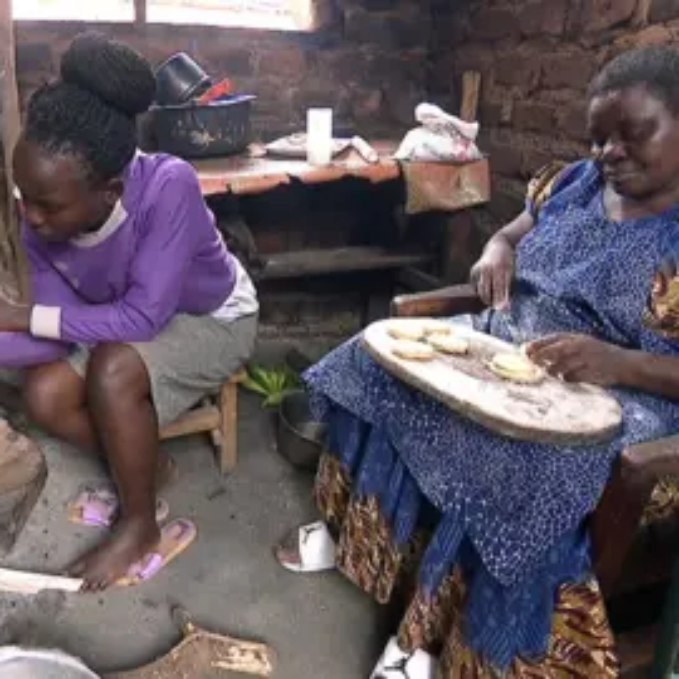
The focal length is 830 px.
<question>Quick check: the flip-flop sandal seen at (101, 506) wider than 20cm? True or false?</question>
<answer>false</answer>
